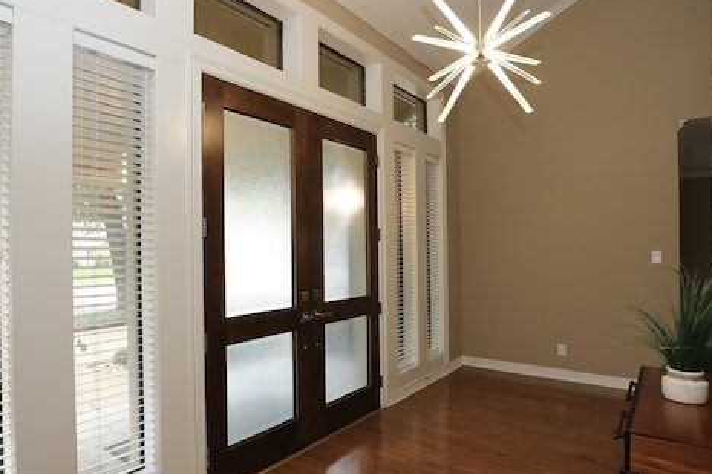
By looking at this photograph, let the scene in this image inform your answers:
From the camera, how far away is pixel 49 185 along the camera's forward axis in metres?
1.87

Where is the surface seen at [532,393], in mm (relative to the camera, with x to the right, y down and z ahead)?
(1619, 1462, 4549)

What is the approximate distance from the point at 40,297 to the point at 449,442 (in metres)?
2.78

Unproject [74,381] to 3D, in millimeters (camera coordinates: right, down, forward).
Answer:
(-1212, 621, 1936)

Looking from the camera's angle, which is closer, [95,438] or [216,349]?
[95,438]

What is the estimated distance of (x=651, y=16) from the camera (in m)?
4.68

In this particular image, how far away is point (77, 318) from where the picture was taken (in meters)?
1.99

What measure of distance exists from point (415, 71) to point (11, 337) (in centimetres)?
414

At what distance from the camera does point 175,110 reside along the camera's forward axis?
7.83 feet

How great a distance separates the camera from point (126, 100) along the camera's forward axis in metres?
2.23

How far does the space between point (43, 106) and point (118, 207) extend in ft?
1.72

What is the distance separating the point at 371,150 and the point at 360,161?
0.16 metres

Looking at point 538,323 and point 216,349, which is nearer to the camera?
point 216,349

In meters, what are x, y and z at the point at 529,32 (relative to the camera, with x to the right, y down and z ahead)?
(1.79, -2.14, 5.20)

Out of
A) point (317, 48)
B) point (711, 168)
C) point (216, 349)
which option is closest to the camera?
point (216, 349)

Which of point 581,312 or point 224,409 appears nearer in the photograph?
point 224,409

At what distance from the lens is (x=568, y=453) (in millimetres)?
3267

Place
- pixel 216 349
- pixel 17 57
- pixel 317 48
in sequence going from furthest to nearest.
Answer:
pixel 317 48, pixel 216 349, pixel 17 57

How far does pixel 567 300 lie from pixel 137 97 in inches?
174

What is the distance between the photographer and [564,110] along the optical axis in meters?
5.03

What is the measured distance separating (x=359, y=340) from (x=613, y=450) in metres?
1.89

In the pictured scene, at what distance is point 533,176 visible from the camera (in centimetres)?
519

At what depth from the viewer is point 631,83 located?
15.5ft
